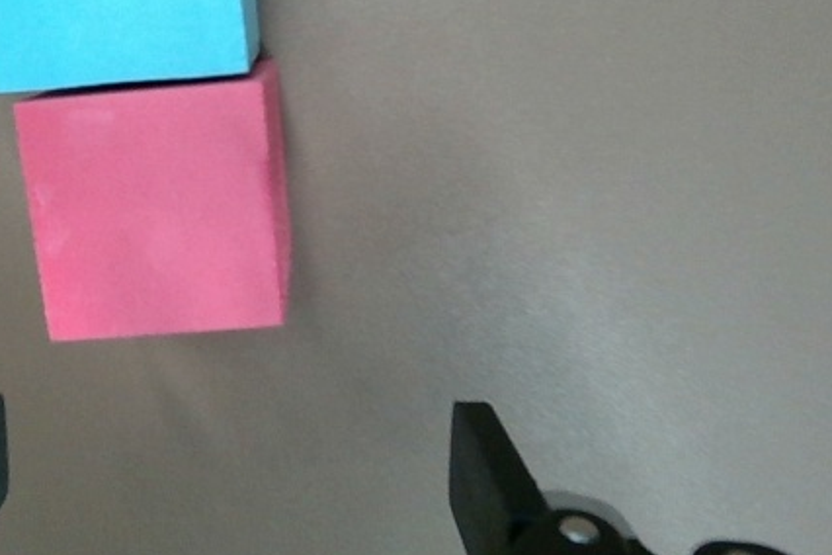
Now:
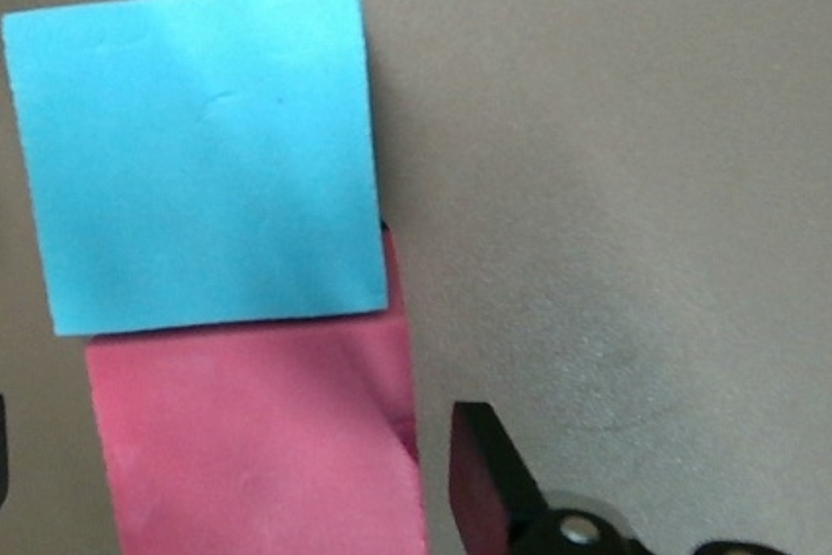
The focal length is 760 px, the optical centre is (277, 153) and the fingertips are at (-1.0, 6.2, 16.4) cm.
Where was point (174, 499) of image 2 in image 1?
[83, 230]
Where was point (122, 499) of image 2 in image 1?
[41, 230]
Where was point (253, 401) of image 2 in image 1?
[145, 148]
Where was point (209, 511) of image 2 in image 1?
[110, 239]
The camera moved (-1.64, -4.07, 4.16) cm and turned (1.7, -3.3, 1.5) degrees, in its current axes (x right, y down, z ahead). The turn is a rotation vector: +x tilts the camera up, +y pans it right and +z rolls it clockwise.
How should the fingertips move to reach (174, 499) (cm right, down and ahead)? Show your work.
In image 1: (83, 230)
Lens distortion: small
With the camera's turn undone = (83, 230) rotated by (-1.7, 3.3, -1.5) degrees = (131, 256)
Shift in y = 256 − 499 = -243 px
Pixels from centre = 256 − 153 = 103 px
Depth = (focal length × move down − pixels from centre × move ahead) / shift = (760 × (-4.07) − 103 × 4.16) / (-243) = (-3093.2 − 428.48) / (-243) = -3521.68 / (-243) = 14.5 cm
Right of the camera = (x − centre x) × depth / focal length = (174 − 277) × 14.5 / 760 = -2.0 cm
Down from the camera = (y − centre y) × depth / focal length = (499 − 153) × 14.5 / 760 = 6.6 cm
From the fingertips = (right, down, depth) − fingertips = (-2.0, 6.6, 14.5) − (-1.0, 6.2, 16.4) = (-1.0, 0.4, -1.9) cm
Between the fingers? yes
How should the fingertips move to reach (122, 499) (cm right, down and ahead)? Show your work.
In image 1: (41, 230)
Lens distortion: small
With the camera's turn undone = (41, 230) rotated by (-1.7, 3.3, -1.5) degrees = (90, 257)
Shift in y = 257 − 499 = -242 px
Pixels from centre = 257 − 153 = 104 px
Depth = (focal length × move down − pixels from centre × move ahead) / shift = (760 × (-4.07) − 104 × 4.16) / (-242) = (-3093.2 − 432.64) / (-242) = -3525.84 / (-242) = 14.6 cm
Right of the camera = (x − centre x) × depth / focal length = (122 − 277) × 14.6 / 760 = -3.0 cm
Down from the camera = (y − centre y) × depth / focal length = (499 − 153) × 14.6 / 760 = 6.6 cm
From the fingertips = (right, down, depth) − fingertips = (-3.0, 6.6, 14.6) − (-1.0, 6.2, 16.4) = (-2.0, 0.4, -1.8) cm
Between the fingers? yes
